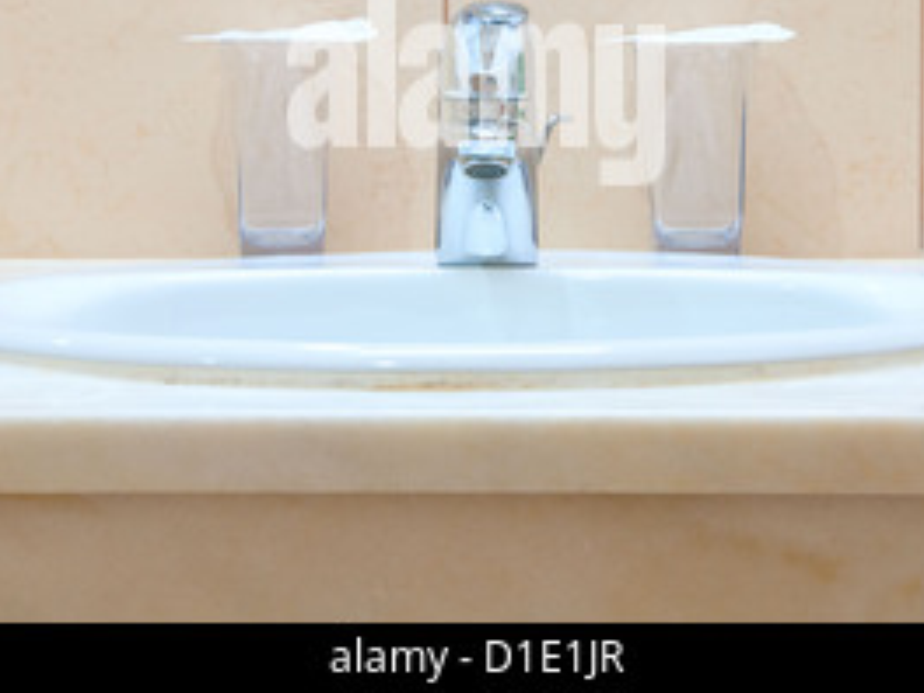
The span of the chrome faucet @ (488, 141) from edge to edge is 0.05m.
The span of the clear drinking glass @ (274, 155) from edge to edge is 0.05m.
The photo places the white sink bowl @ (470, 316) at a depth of 1.25m.
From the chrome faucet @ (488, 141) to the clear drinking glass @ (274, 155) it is 0.14m.
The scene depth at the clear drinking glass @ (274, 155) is 1.31m.
